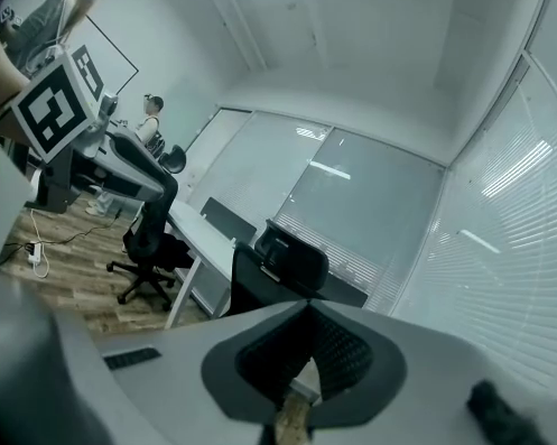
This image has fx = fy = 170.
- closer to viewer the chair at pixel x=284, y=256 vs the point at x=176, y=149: The chair at pixel x=284, y=256.
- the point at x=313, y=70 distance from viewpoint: 220cm.
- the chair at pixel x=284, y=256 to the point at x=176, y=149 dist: 113cm.
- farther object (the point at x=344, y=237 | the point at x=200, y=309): The point at x=200, y=309.
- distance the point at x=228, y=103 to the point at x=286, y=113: 139cm.
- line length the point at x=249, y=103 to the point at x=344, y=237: 254cm.
